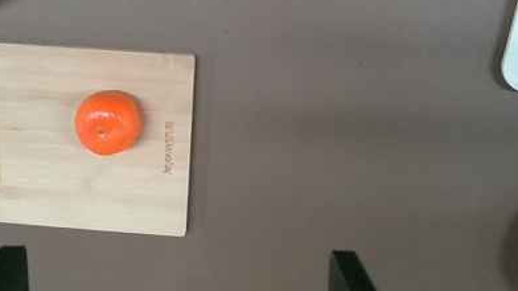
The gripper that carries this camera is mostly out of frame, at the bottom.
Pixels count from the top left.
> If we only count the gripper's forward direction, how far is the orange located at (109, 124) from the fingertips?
Roughly 41.8 centimetres.
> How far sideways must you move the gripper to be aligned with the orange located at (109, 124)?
Looks like 10.7 centimetres to the left.
